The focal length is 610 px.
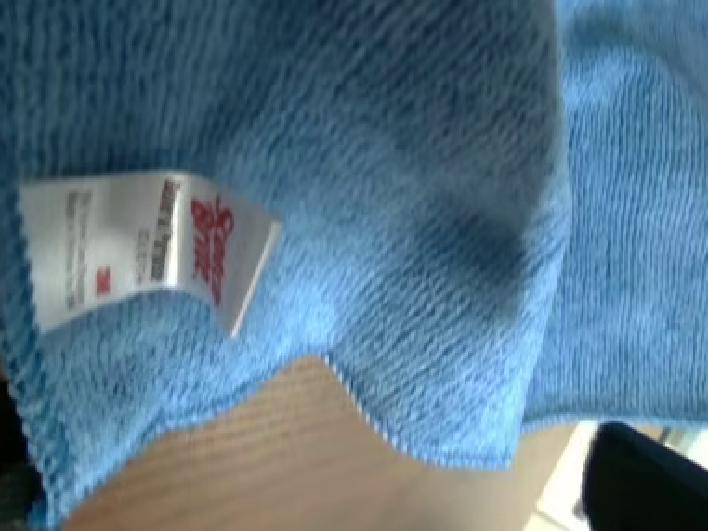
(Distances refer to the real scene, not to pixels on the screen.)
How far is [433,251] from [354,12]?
4.6 centimetres

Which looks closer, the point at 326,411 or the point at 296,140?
the point at 296,140

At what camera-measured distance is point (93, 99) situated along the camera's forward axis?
0.231 ft

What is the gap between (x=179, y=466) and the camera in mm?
124

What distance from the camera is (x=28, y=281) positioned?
7.3 cm

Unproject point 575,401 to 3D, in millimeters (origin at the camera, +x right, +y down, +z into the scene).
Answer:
(65, 41, 186)

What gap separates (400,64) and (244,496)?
11.4 cm

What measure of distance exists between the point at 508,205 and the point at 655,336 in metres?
0.106

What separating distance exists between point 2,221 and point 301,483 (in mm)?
132

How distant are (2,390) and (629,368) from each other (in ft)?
0.552

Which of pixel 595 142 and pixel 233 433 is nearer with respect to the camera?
pixel 233 433

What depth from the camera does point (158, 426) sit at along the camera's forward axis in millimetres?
105

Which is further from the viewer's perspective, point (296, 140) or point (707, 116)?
point (707, 116)

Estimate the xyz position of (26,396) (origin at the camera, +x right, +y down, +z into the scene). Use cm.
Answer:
(-4.4, 1.8, 7.9)

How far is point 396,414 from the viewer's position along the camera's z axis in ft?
0.423

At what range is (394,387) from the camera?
126 mm

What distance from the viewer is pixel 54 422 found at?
0.084 metres

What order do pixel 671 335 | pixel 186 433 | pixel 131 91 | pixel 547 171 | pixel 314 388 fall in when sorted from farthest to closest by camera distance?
pixel 671 335 > pixel 314 388 > pixel 186 433 > pixel 547 171 > pixel 131 91

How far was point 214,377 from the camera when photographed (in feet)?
0.364

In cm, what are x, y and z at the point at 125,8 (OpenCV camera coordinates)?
(-2.7, -3.1, 6.8)

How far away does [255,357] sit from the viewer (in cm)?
11.9

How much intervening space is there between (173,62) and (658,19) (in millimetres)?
155

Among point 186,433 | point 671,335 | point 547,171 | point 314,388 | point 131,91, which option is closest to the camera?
point 131,91
